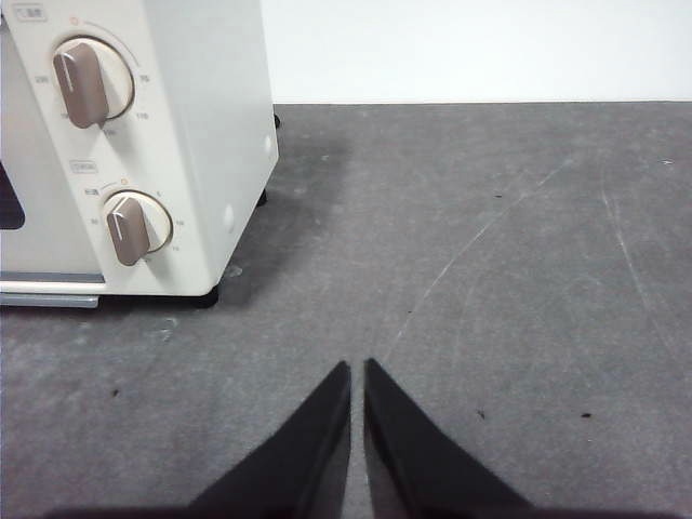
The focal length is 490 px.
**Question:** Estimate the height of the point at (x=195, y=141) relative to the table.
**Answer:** 11.7 cm.

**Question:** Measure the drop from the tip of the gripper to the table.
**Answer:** 11.4 cm.

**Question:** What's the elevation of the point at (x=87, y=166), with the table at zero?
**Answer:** 11.0 cm.

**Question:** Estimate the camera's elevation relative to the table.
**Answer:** 20.7 cm.

